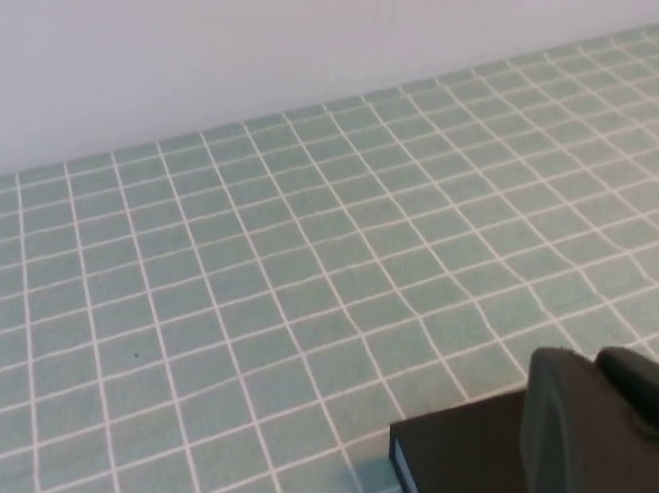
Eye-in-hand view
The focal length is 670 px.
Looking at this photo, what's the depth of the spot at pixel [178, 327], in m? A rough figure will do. About 0.55 m.
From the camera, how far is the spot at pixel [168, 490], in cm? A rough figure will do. About 44 cm.
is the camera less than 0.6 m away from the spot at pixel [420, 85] Nope.
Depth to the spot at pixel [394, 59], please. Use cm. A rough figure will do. About 80 cm.
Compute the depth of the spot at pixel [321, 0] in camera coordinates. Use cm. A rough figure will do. About 72 cm.
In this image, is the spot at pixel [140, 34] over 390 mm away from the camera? Yep.
